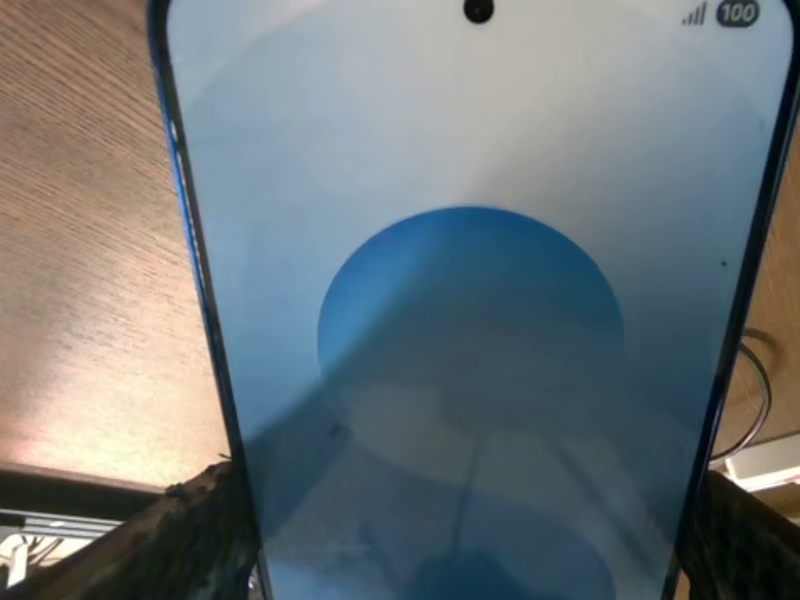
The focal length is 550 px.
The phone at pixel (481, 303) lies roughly 0.040 meters from the fingertips.
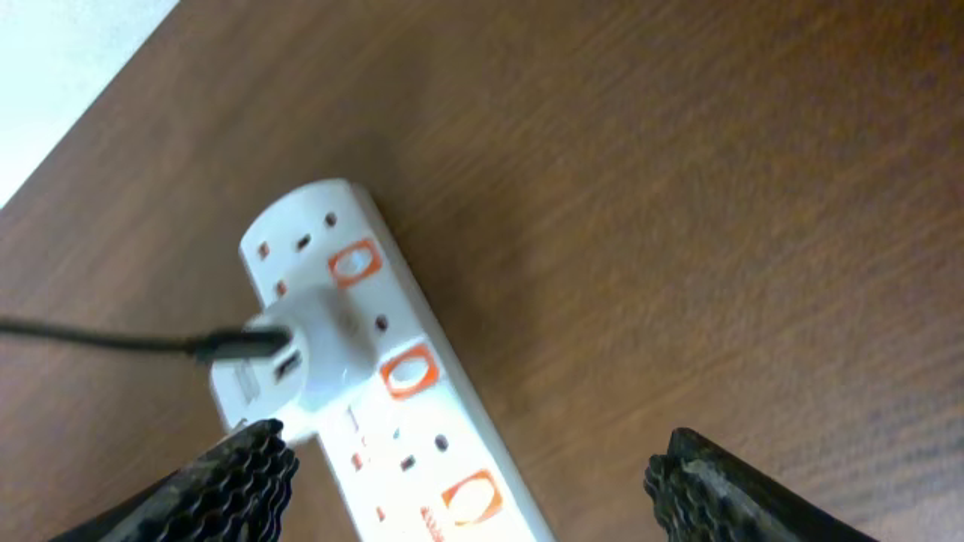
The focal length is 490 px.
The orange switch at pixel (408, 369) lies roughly 0.109 meters from the fingertips.
